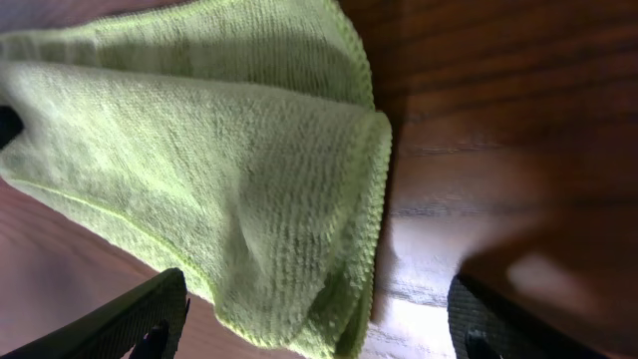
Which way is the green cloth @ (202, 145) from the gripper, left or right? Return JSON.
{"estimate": "left"}
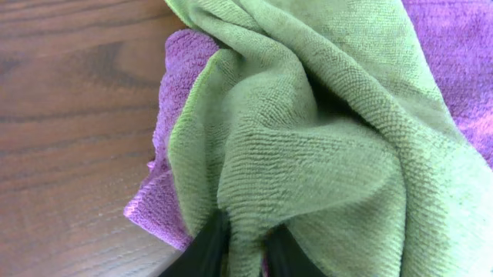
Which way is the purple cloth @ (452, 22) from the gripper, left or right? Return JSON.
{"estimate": "right"}
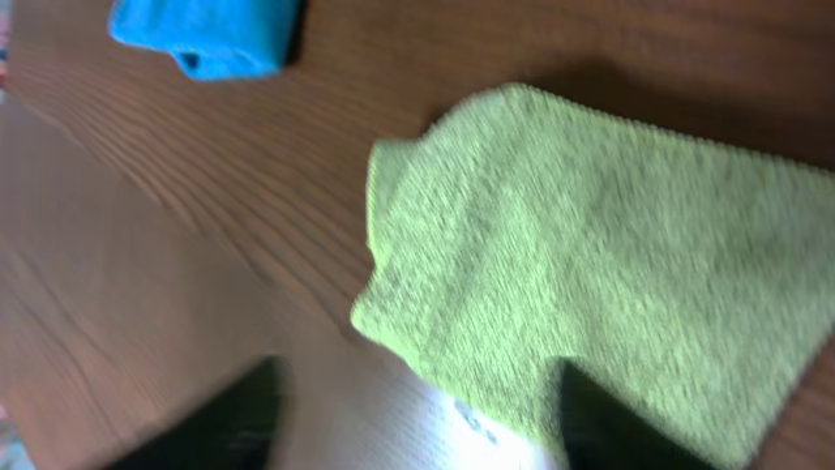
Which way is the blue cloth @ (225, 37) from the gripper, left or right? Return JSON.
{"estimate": "left"}
